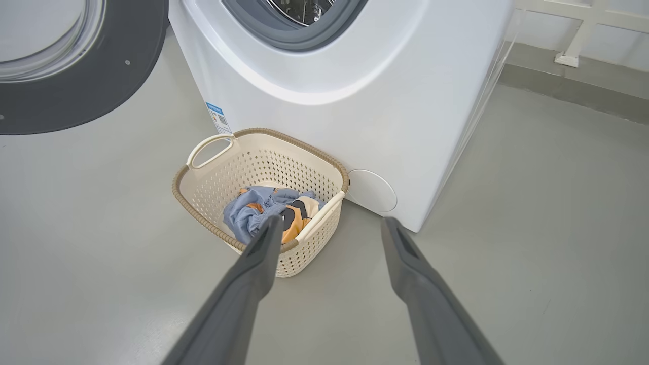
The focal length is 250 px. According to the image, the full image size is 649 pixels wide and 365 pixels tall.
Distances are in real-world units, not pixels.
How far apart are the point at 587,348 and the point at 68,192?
41.80 inches

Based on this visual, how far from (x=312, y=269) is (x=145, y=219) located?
38.0 cm

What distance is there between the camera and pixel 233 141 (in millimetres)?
496

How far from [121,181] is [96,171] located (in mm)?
104

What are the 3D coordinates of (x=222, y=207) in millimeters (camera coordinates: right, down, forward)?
(-208, 54, 518)

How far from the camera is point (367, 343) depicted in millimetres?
352

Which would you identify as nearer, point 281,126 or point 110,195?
point 281,126

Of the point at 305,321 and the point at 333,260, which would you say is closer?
the point at 305,321

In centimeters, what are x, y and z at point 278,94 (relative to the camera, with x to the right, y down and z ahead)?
(-7.8, -14.8, 43.0)

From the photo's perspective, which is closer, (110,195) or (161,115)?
(110,195)

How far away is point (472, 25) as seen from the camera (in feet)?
0.692

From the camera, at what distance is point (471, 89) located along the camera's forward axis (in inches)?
9.60

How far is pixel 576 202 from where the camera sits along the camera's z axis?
1.622 feet

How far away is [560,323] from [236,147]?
0.613 metres

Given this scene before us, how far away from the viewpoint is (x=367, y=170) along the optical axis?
0.413m

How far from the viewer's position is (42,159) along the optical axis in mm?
705

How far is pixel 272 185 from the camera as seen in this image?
1.868 ft
